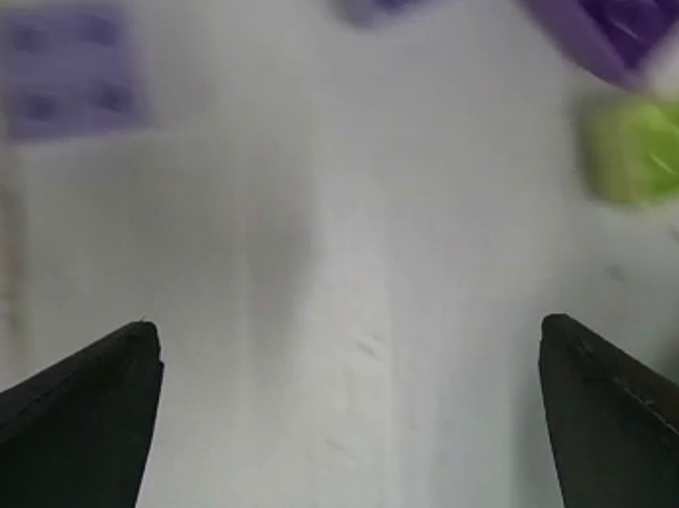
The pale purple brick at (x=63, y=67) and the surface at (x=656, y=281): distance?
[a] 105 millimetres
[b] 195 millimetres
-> b
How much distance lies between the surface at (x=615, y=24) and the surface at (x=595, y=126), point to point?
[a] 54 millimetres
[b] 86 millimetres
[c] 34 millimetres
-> c
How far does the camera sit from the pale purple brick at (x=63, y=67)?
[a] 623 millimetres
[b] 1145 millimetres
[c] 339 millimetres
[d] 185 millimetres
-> d
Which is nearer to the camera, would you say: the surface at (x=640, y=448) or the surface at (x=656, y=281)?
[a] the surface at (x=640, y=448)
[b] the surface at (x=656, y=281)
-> a
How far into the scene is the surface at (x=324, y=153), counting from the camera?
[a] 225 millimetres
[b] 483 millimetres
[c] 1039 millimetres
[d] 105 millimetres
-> a
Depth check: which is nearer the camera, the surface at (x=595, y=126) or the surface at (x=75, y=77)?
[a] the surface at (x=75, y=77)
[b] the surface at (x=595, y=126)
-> a
